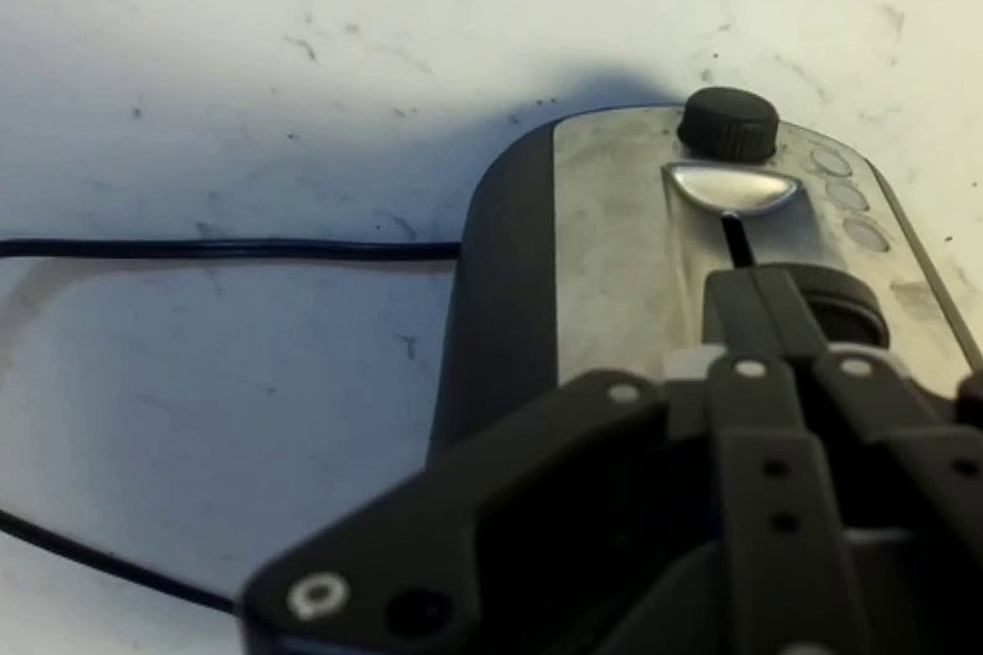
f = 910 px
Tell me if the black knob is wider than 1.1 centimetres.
yes
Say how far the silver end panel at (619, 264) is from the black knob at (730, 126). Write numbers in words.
six centimetres
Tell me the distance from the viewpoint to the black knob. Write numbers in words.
twenty-five centimetres
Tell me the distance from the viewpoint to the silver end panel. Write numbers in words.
twenty-one centimetres
